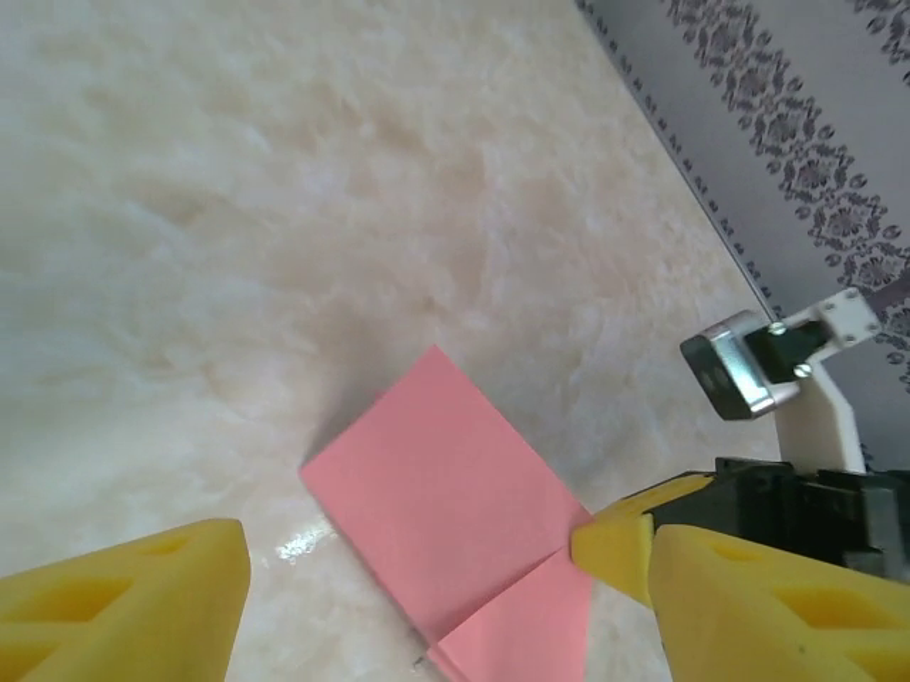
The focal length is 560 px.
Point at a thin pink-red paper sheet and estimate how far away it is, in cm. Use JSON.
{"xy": [459, 519], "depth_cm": 24.3}
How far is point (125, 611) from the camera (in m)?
0.063
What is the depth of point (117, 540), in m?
0.218
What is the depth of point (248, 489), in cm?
25.0
